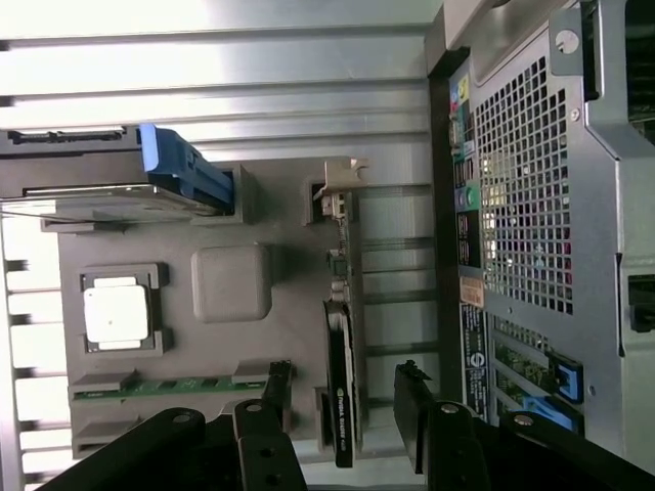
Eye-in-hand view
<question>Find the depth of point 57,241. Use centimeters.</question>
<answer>The camera is 29.5 cm from point 57,241.</answer>
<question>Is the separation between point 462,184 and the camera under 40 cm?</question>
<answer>Yes.</answer>
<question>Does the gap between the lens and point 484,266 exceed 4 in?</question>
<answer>Yes.</answer>
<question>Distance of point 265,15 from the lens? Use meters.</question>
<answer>0.294 m.</answer>
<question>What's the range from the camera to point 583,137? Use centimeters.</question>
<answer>14.8 cm, roughly.</answer>
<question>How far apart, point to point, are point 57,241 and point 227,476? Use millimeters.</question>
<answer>Straight line: 273 mm.</answer>
